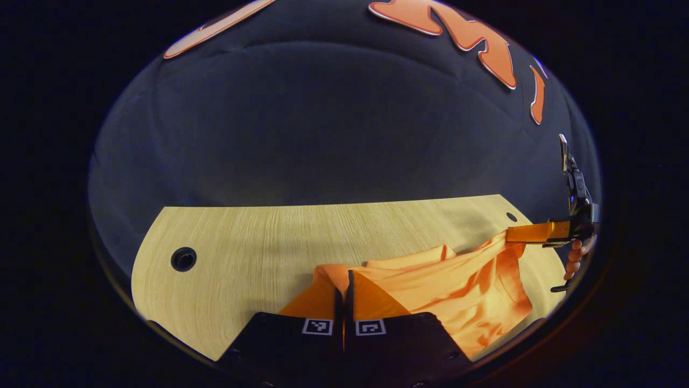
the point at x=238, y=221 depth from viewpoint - 10.0 in
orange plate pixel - can't see any orange plate
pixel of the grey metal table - not in the image
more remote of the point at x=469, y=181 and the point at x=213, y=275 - the point at x=469, y=181
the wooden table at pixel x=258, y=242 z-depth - 9.0 in
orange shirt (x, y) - x=457, y=285
